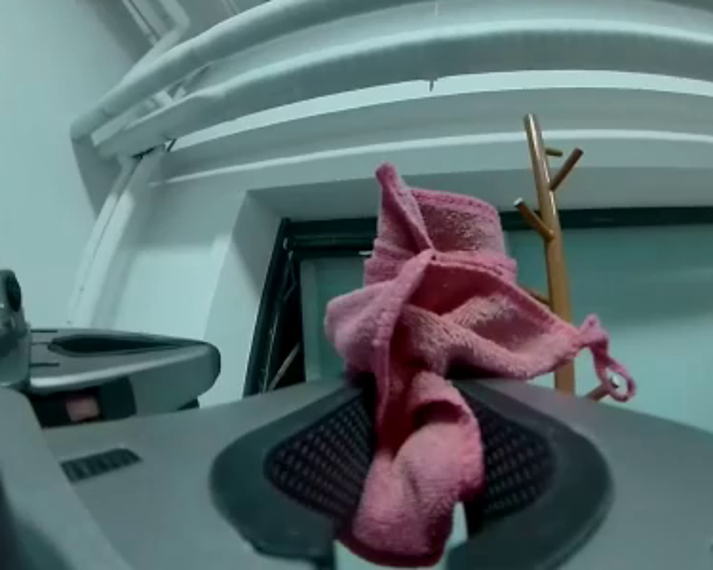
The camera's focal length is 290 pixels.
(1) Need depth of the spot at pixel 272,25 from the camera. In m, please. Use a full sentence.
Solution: In this image, the depth of the spot at pixel 272,25 is roughly 0.536 meters.
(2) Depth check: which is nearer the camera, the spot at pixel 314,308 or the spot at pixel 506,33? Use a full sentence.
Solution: The nearer to the camera, of the spot at pixel 314,308 and the spot at pixel 506,33, is the spot at pixel 506,33.
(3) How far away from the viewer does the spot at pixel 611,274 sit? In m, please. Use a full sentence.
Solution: The distance from the camera to the spot at pixel 611,274 is 0.769 meters.
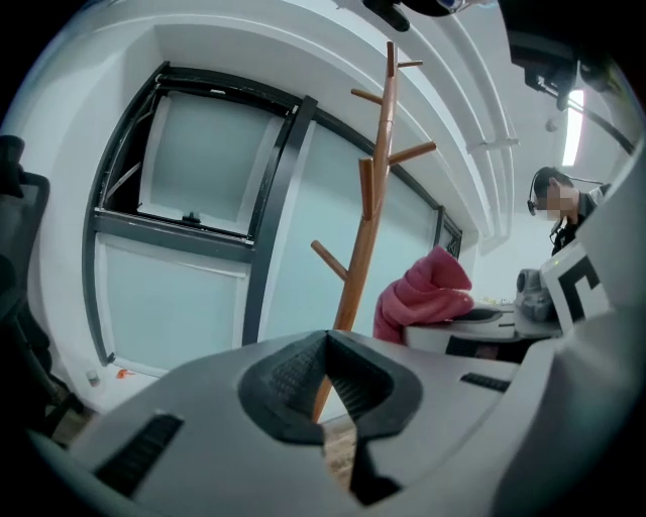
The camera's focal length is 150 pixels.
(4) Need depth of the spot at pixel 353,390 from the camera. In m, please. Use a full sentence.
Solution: In this image, the depth of the spot at pixel 353,390 is roughly 0.074 meters.
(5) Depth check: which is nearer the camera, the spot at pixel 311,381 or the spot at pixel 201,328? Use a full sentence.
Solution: The nearer to the camera, of the spot at pixel 311,381 and the spot at pixel 201,328, is the spot at pixel 311,381.
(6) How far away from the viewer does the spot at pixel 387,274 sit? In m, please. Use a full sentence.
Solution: The distance from the camera to the spot at pixel 387,274 is 1.122 meters.
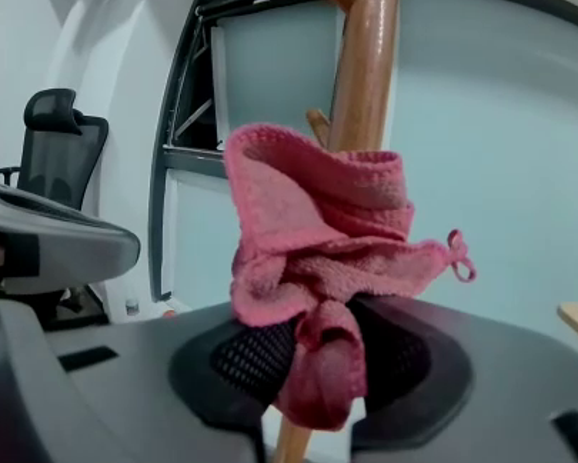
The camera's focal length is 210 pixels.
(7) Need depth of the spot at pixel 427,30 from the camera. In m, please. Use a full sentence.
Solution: In this image, the depth of the spot at pixel 427,30 is roughly 0.407 meters.
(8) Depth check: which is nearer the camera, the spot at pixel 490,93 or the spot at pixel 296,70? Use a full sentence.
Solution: The nearer to the camera, of the spot at pixel 490,93 and the spot at pixel 296,70, is the spot at pixel 490,93.
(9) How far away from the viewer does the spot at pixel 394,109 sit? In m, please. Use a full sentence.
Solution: The distance from the camera to the spot at pixel 394,109 is 0.527 meters.
